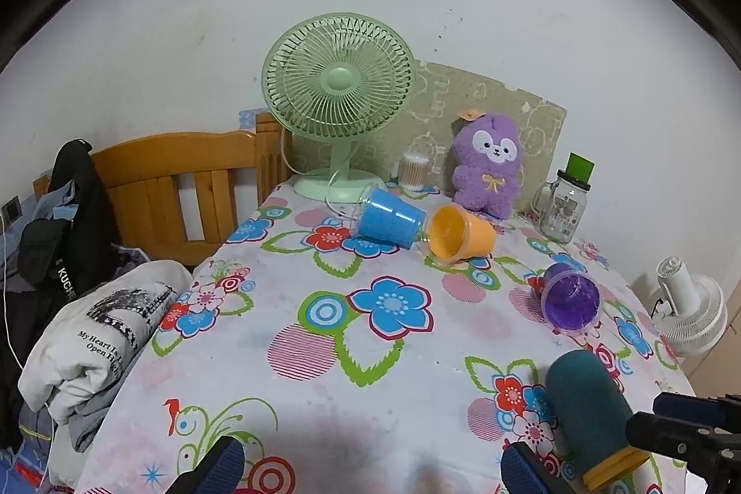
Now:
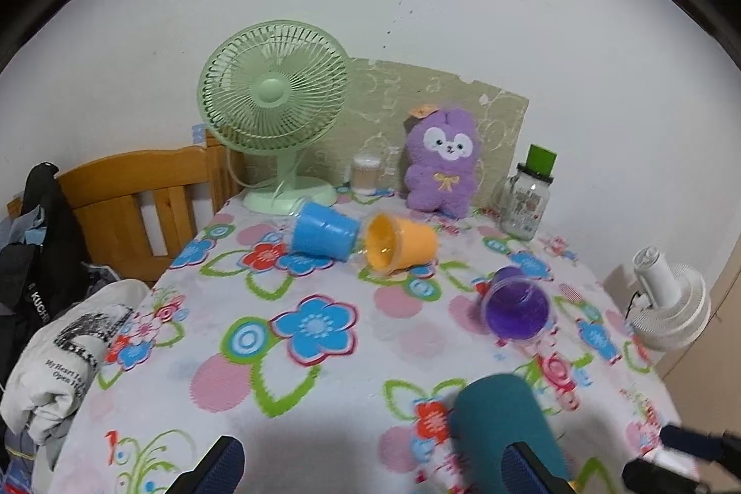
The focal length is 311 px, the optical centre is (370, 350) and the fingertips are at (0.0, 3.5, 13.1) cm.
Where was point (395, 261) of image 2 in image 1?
[462, 250]
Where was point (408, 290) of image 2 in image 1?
[472, 278]
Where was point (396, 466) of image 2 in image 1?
[484, 434]
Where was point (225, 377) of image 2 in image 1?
[306, 347]
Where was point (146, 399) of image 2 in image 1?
[214, 366]
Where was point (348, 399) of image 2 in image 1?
[433, 372]
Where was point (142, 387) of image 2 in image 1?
[209, 355]
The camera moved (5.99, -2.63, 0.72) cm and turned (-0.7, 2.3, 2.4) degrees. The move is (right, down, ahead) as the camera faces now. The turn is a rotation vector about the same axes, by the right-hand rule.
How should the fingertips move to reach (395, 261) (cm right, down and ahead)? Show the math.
In image 1: (462, 250)
Lens distortion: too large to triangulate
Estimated depth: about 33.8 cm
Right of the camera: about 2.9 cm
Down from the camera: about -10.0 cm
From the fingertips = (right, down, depth) - fingertips = (2.9, -10.0, 33.8) - (0.0, 3.5, 13.1) = (2.9, -13.5, 20.7) cm
Between the fingers? no
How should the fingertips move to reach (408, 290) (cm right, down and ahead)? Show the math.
In image 1: (472, 278)
Lens distortion: too large to triangulate
Estimated depth: about 35.1 cm
Right of the camera: about 4.4 cm
Down from the camera: about -6.9 cm
From the fingertips = (right, down, depth) - fingertips = (4.4, -6.9, 35.1) - (0.0, 3.5, 13.1) = (4.4, -10.4, 22.0) cm
Between the fingers? no
